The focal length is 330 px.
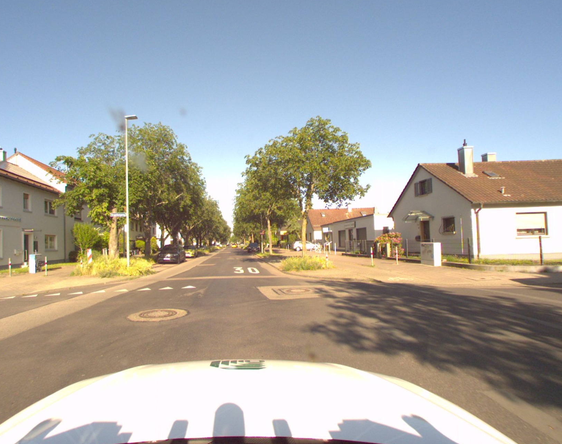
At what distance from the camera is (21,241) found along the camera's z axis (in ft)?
69.5

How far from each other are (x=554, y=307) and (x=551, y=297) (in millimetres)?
1503

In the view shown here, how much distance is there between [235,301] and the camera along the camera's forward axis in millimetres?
8195

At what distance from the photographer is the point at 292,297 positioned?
887 centimetres

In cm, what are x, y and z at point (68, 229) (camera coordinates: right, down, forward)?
(-2003, 65, 2884)

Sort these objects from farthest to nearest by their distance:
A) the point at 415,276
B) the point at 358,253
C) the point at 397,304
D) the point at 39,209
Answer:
the point at 358,253 → the point at 39,209 → the point at 415,276 → the point at 397,304

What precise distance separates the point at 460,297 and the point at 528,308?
1.51 metres

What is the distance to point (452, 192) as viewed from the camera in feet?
68.3

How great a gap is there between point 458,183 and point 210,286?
16.2 meters

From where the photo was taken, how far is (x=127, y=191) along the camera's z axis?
20039 mm

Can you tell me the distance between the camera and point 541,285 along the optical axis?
11.1 metres

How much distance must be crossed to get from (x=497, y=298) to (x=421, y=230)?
15823mm

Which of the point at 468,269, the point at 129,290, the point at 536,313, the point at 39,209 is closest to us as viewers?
the point at 536,313

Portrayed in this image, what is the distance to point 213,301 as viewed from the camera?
8.21m

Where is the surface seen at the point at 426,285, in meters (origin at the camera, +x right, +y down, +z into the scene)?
(4.50, 2.01, 11.34)

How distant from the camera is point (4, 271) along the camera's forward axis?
16.6 metres

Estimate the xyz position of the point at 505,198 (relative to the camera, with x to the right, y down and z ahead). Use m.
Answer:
(11.33, -1.17, 19.20)

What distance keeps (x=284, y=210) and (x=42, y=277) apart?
25.6 meters

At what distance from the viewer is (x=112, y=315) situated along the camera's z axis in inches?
262

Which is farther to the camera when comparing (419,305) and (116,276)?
(116,276)

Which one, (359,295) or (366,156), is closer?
(359,295)

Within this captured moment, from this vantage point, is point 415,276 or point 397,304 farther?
point 415,276

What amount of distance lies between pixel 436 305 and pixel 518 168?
19.5 meters
